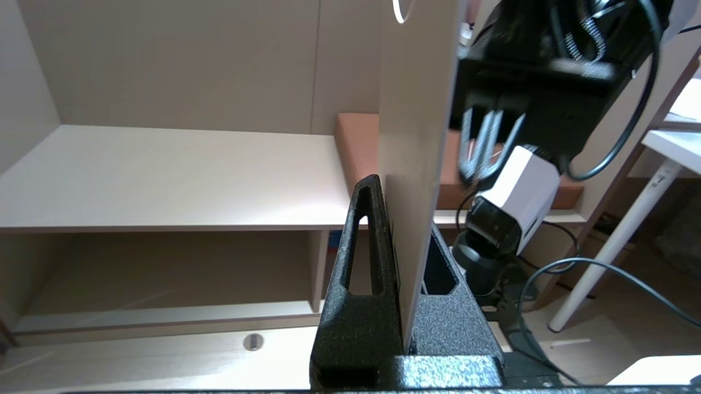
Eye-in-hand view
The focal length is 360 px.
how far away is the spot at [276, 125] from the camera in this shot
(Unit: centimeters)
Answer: 121.9cm
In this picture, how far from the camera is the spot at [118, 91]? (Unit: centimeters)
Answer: 101.3cm
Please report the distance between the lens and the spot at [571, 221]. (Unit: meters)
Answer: 1.072m
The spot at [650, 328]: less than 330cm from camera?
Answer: yes
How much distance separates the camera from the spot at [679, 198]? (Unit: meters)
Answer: 1.583m
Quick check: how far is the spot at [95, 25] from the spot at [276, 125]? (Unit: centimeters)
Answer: 54.0cm
